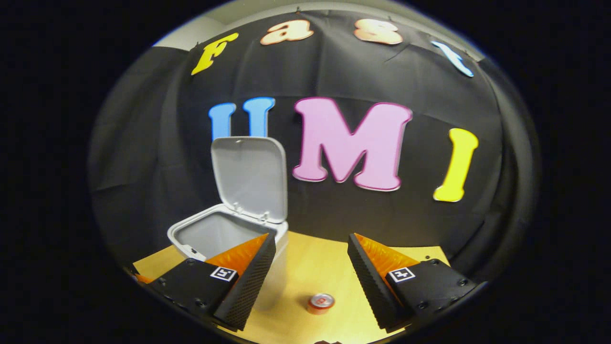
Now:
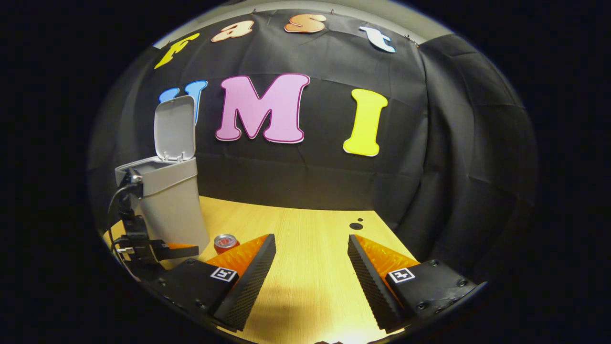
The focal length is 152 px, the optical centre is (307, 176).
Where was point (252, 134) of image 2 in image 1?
[340, 178]
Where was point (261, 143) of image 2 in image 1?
[350, 187]
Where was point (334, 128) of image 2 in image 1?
[429, 175]
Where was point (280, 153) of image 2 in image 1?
[368, 198]
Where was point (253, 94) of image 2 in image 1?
[343, 126]
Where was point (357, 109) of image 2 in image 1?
[453, 153]
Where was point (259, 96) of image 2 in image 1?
[351, 131]
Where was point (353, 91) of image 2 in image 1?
[451, 131]
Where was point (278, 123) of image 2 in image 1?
[373, 167]
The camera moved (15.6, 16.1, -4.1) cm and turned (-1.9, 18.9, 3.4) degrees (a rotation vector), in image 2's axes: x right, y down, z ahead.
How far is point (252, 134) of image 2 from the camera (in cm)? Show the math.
Same point in image 1: (340, 178)
Lens distortion: too large to triangulate
Estimated depth ≈ 51.5 cm
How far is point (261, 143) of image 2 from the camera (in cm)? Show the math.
Same point in image 1: (350, 187)
Lens distortion: too large to triangulate
Estimated depth ≈ 53.4 cm
